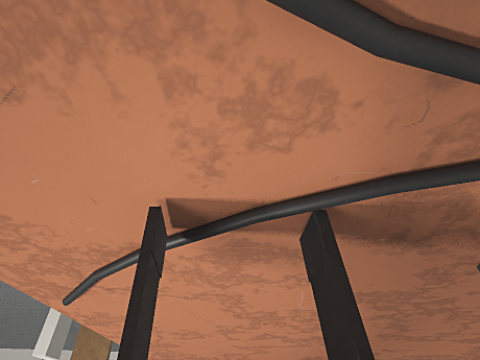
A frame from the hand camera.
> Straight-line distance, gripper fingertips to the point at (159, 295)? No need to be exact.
The point at (159, 295) is located 12 cm from the end effector's fingertips.
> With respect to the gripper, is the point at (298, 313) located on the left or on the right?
To line up with the point at (298, 313), the gripper must shift right.
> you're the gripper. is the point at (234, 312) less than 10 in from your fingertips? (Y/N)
Y
